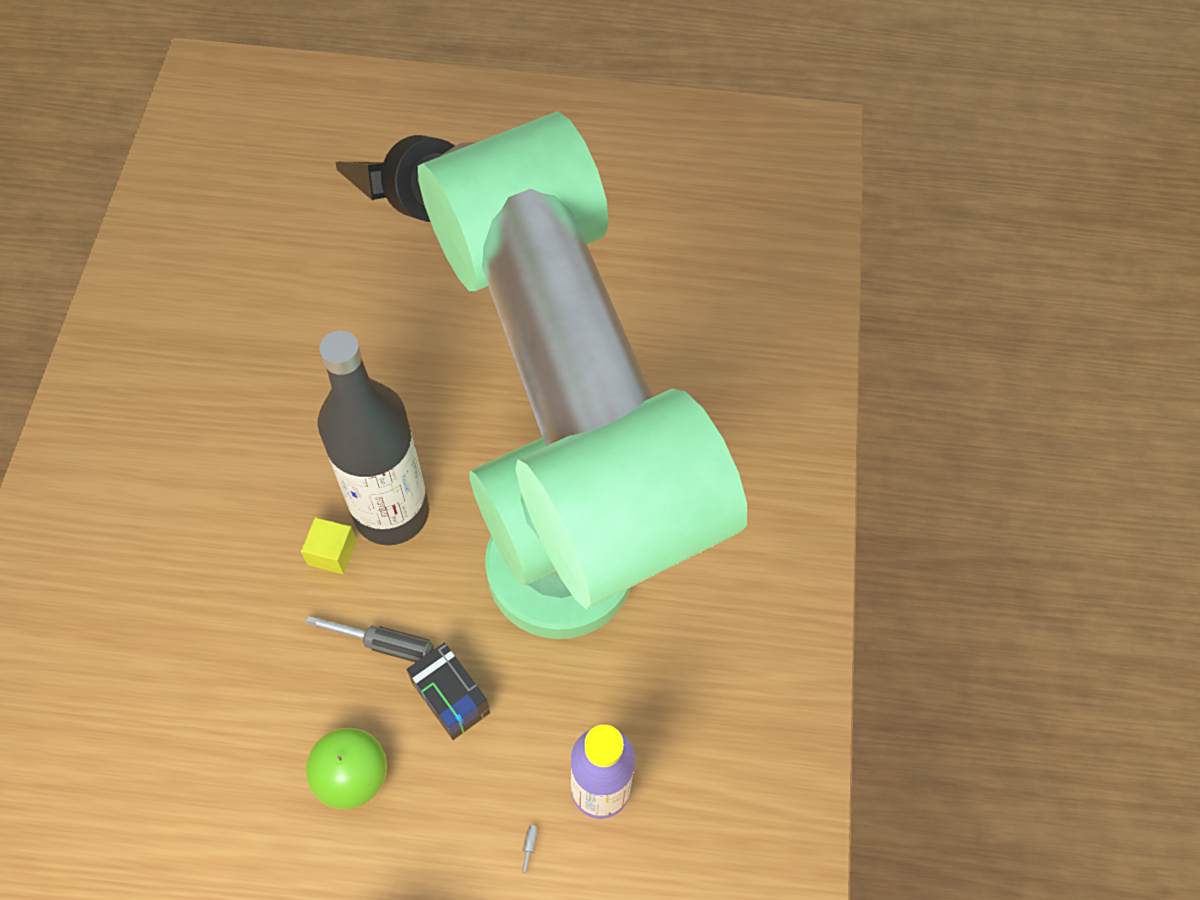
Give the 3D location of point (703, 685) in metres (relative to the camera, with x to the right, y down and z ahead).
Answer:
(0.096, 0.219, 1.137)

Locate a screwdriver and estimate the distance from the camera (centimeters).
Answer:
(380,639), 113.0 centimeters

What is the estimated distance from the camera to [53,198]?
7.210ft

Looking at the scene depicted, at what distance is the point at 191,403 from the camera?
126.8 cm

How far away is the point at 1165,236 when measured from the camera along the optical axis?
2.199 metres

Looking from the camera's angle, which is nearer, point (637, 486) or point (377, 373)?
point (637, 486)

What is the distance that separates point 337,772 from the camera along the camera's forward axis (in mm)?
1032

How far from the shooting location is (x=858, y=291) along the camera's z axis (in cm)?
134.9

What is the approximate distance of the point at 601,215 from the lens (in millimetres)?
963

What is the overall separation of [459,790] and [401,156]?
56.5 cm

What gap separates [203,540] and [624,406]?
1.879 feet

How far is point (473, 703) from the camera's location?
1079mm

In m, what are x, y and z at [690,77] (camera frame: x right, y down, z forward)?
(0.175, -0.721, 2.361)

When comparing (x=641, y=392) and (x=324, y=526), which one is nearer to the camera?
(x=641, y=392)

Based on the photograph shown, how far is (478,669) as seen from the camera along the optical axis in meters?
1.140

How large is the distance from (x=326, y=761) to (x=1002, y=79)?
1.946 meters

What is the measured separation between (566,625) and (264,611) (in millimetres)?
291

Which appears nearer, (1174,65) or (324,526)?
(324,526)
